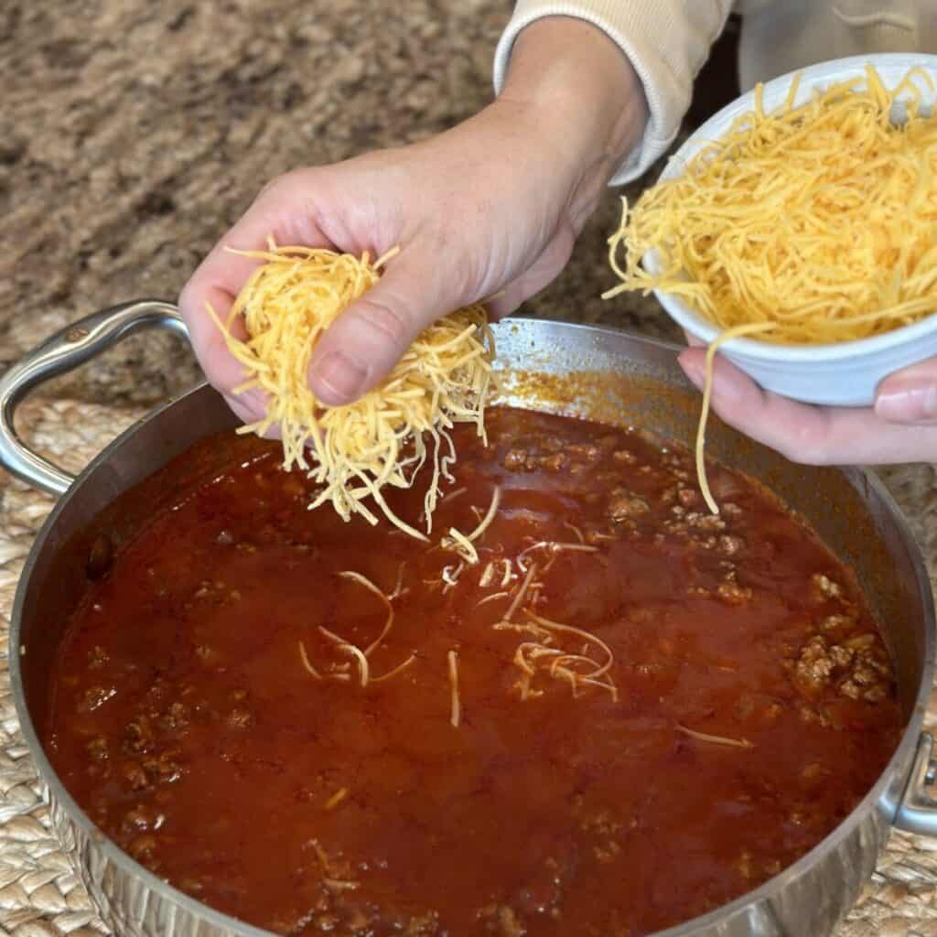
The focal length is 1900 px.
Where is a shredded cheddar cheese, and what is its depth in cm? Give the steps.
Position in the image: (374, 418)
Opposite edges: (236, 252), (450, 477)
Span in the image = sqrt((450 - 236)^2 + (477 - 252)^2) = 311 px
Actual span: about 9.3 cm
Depth = focal length * actual span / span in the image = 1900 * 9.3 / 311 = 56.8 cm
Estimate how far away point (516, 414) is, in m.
0.710
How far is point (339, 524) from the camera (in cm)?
65.2
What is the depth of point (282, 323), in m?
0.559
